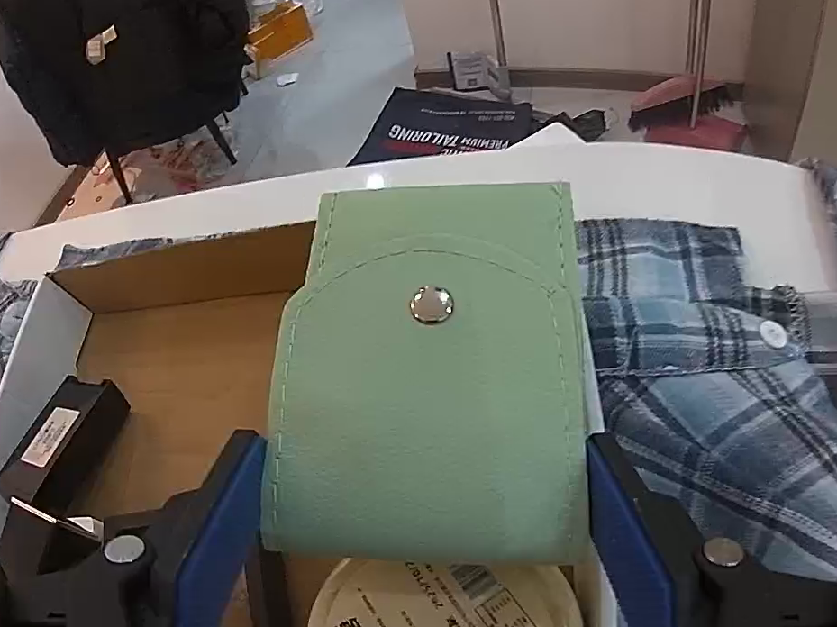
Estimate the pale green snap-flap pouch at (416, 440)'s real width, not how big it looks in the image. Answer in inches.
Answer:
2.7 in
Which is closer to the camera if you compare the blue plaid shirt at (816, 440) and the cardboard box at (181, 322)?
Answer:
The blue plaid shirt
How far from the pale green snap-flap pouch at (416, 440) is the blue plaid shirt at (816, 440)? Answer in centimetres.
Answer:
13.6 cm
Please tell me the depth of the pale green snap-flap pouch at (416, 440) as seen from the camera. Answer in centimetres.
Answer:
11.3 cm
